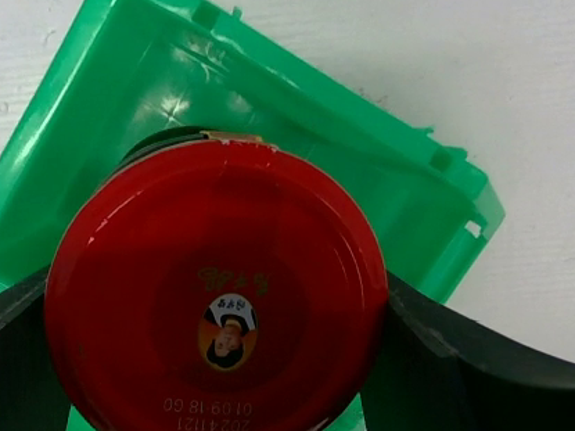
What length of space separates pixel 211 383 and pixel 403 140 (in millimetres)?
109

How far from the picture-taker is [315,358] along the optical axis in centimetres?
10.5

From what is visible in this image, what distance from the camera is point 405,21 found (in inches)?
9.73

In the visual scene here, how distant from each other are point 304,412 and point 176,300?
0.110ft

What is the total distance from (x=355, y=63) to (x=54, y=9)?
0.136 m

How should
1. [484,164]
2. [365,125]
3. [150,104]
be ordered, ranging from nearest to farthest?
[365,125] < [150,104] < [484,164]

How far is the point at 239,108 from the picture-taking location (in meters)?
0.243

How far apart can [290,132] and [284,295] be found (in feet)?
0.505

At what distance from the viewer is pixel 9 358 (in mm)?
93

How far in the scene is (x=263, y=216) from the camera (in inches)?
3.84

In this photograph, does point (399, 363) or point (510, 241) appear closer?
point (399, 363)

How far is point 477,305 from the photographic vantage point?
275 millimetres

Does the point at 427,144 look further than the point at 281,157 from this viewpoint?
Yes

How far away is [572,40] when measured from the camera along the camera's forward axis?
25.8 centimetres

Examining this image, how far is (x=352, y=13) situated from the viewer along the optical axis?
24.4cm

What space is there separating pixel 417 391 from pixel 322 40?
0.611 feet

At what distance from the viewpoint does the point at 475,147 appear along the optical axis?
0.261 m

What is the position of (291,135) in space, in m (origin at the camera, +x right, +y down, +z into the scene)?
(0.002, -0.036, 0.247)

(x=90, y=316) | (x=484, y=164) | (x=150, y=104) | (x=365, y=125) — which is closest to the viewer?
(x=90, y=316)

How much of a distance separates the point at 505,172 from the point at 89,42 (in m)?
0.197

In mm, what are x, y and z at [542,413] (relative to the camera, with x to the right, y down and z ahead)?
(25, 19, 55)

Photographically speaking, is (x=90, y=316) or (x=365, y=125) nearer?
(x=90, y=316)

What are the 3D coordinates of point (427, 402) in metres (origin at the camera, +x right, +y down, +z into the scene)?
(0.022, 0.030, 0.088)
